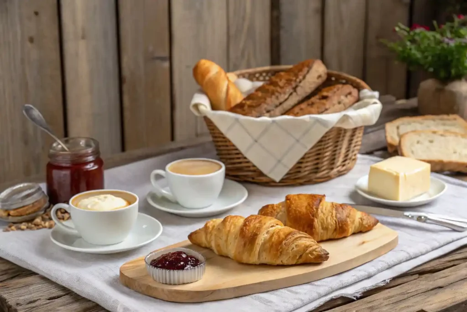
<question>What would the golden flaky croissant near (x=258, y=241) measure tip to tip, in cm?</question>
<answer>My estimate is 17.6 centimeters.</answer>
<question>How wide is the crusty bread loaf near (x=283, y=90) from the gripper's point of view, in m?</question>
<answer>My estimate is 0.059 meters.</answer>
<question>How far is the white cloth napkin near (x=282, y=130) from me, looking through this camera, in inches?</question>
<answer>57.9 inches.</answer>
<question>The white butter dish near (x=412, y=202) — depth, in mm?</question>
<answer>The white butter dish near (x=412, y=202) sits about 1418 millimeters away.</answer>
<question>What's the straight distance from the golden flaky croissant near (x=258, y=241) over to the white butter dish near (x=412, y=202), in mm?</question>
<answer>306 millimeters or so.</answer>
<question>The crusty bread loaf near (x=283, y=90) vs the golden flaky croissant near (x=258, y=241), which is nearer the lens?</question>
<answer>The golden flaky croissant.</answer>
